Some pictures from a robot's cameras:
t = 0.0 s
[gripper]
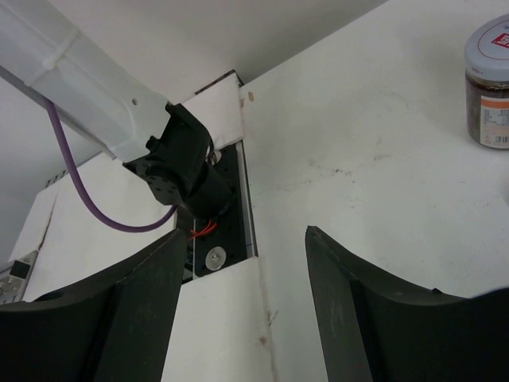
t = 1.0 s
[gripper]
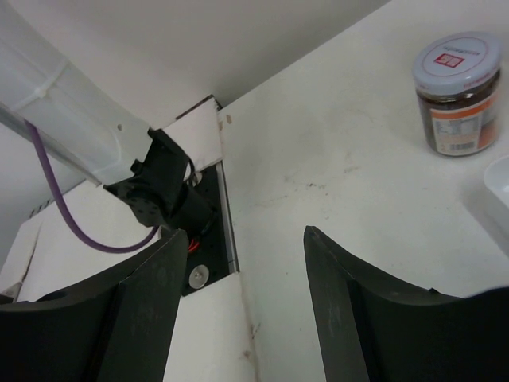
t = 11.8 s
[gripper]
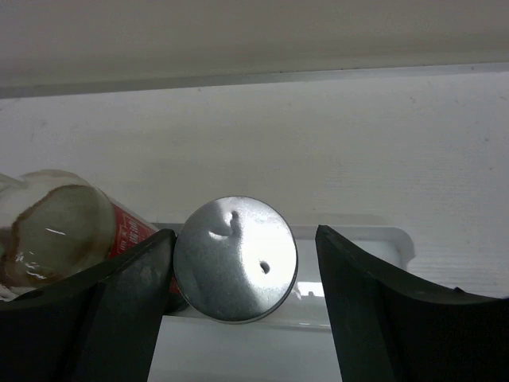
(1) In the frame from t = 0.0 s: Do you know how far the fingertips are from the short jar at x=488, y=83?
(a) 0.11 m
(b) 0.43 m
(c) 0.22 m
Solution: c
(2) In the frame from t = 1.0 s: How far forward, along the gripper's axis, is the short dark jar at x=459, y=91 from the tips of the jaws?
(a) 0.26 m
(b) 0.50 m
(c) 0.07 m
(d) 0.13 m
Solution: d
